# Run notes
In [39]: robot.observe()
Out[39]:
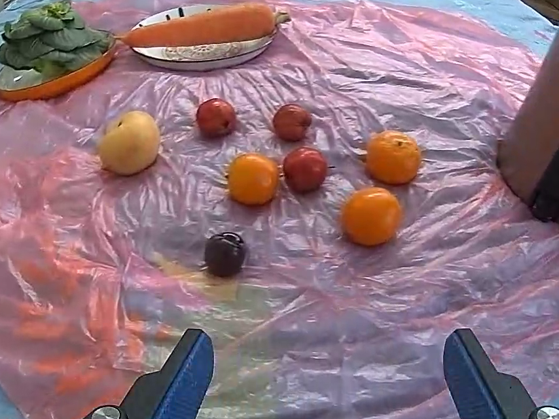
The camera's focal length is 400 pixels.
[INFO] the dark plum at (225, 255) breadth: 2.6 cm.
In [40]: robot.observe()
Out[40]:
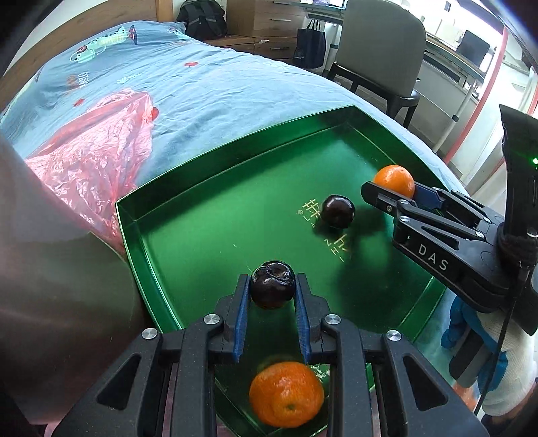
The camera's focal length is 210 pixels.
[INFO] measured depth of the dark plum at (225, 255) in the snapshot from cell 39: 23.9 cm.
